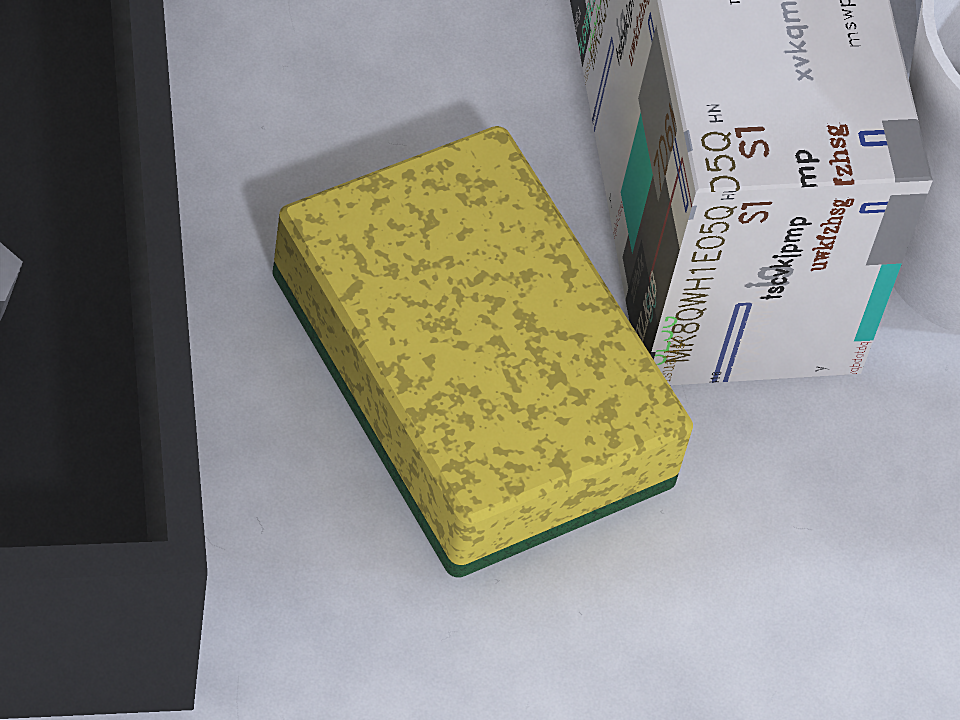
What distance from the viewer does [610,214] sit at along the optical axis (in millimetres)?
1080

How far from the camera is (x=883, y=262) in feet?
3.321

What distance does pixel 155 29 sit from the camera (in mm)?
1006

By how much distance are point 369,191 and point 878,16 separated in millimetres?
147

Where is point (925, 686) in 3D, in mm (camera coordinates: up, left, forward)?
(-87, -119, 1012)

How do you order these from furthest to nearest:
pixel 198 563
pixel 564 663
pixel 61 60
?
pixel 61 60, pixel 564 663, pixel 198 563

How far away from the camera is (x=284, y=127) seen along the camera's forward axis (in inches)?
42.74

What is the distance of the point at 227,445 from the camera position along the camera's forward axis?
40.46 inches

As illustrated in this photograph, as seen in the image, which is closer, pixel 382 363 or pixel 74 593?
pixel 74 593

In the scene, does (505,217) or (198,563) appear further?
(505,217)

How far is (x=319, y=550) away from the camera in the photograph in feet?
3.326

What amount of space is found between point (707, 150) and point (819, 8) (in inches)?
2.29

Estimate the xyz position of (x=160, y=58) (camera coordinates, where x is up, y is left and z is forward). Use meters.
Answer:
(0.080, 0.085, 1.001)

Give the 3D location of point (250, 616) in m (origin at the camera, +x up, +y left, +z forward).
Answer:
(-0.068, 0.061, 1.001)

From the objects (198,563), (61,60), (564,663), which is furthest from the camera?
(61,60)

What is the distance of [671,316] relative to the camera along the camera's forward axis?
3.350 feet

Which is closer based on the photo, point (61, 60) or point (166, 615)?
point (166, 615)

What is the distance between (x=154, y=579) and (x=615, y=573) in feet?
0.499

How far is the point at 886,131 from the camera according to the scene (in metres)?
0.987

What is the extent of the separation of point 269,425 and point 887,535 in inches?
6.77

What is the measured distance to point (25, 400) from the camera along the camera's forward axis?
1025 millimetres

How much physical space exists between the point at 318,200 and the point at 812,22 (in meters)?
0.144
